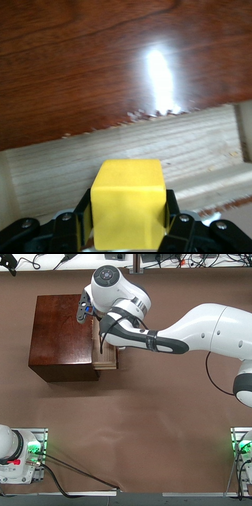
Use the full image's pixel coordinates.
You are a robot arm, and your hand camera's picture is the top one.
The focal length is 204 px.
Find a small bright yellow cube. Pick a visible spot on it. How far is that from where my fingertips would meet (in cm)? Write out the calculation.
Where the fingertips would meet: pixel (131, 200), depth ≈ 16.4 cm
Small bright yellow cube: pixel (128, 202), depth ≈ 13.3 cm
Ahead = object depth - fingertip depth = 13.3 - 16.4 = -3.1 cm
Right of the fingertips ≈ 0.0 cm
Down from the fingertips ≈ -1.0 cm
Straight-line distance = √(ahead² + right² + down²) = √((-3.1)² + 0.0² + (-1.0)²) = 3.3 cm
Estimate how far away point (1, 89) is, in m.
0.154
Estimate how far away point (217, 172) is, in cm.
25.8
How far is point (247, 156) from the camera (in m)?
0.274
